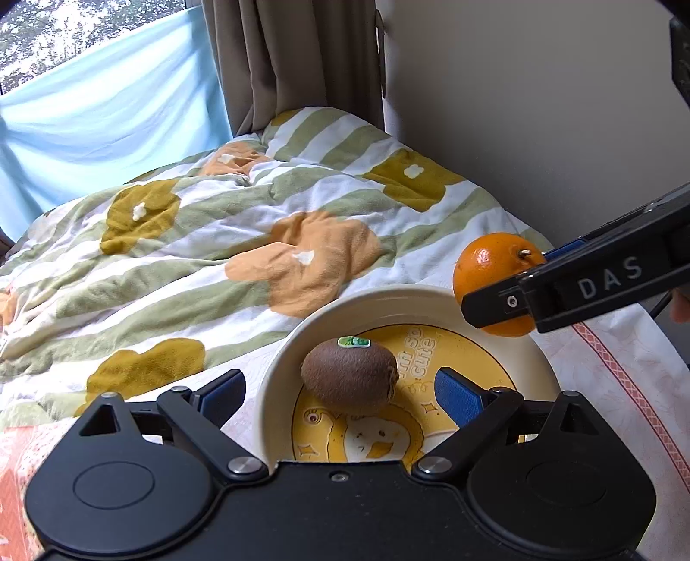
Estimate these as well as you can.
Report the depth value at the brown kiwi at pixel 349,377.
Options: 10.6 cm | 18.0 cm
18.0 cm
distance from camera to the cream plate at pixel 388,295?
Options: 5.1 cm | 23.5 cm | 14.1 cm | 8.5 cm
23.5 cm
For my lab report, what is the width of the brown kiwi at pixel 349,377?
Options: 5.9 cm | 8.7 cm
5.9 cm
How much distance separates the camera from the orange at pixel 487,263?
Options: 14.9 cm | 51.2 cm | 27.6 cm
14.9 cm
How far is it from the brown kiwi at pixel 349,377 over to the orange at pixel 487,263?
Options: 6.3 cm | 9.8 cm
9.8 cm
